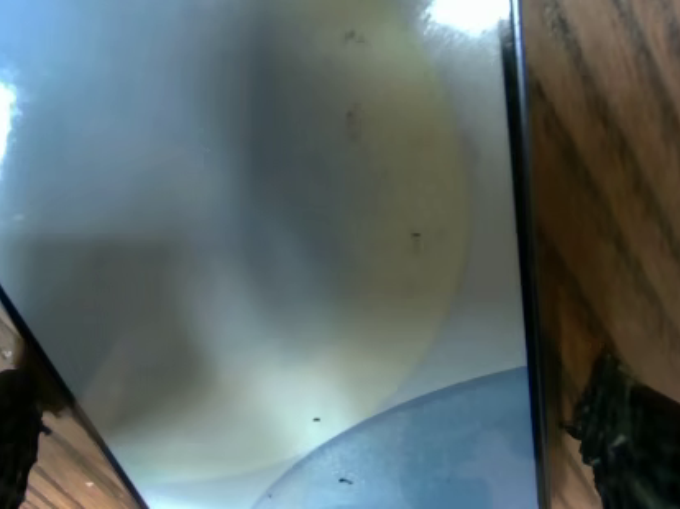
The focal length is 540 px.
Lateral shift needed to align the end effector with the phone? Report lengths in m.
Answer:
0.012 meters left
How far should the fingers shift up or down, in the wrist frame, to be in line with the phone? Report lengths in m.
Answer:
0.054 meters up
